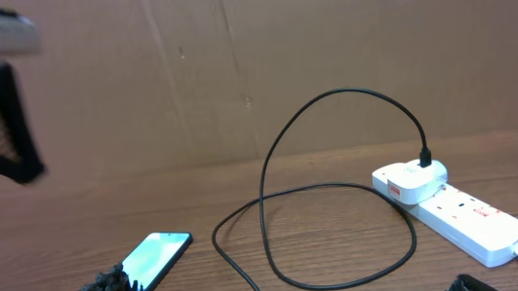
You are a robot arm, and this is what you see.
> Suppose the robot wants the phone at column 151, row 259 dead centre in its view. Should it rotate the camera right or left?
left
> If you faced the camera, which of your ears, right or left, would be farther from the phone at column 151, row 259?
left
